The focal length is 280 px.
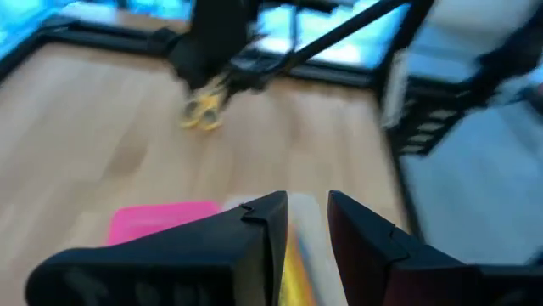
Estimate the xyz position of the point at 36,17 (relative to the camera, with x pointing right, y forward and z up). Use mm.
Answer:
(-530, 606, 308)

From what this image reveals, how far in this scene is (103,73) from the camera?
1.788 feet

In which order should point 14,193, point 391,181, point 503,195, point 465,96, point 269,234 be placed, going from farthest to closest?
point 503,195, point 465,96, point 391,181, point 14,193, point 269,234

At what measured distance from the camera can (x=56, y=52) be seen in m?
0.563

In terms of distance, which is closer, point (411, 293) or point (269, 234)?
point (411, 293)

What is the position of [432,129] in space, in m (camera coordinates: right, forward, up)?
(0.403, 0.695, 0.067)

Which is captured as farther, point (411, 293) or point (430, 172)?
point (430, 172)

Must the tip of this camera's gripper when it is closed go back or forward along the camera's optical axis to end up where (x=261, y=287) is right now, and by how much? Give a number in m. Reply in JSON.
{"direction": "back", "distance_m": 0.043}

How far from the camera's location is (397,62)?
559 millimetres

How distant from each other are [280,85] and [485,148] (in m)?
1.866

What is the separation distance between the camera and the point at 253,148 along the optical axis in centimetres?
48.3

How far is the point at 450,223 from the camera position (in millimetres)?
1415

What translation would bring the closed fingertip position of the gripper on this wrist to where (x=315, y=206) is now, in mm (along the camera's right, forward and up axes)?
(52, 309, -57)

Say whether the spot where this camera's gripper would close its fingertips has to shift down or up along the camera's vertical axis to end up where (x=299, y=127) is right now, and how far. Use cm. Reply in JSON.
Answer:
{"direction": "up", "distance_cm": 7.3}

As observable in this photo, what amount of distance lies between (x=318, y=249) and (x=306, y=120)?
26.3cm

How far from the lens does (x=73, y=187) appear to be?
1.274 ft

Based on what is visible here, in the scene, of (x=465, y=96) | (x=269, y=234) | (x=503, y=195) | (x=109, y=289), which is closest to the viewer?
(x=109, y=289)

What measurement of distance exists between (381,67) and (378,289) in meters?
0.618

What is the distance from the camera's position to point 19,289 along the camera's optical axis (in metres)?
0.305

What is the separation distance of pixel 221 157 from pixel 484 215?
5.335ft

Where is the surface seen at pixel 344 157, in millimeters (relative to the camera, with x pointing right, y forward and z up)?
(128, 503, -3)

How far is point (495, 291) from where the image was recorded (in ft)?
0.115

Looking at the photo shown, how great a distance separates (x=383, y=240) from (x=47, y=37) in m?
0.763

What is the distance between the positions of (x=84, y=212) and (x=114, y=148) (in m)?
0.113

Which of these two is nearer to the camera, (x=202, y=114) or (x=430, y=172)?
(x=202, y=114)

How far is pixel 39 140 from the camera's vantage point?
42.8 cm

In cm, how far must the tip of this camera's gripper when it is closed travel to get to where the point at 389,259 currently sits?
5.3
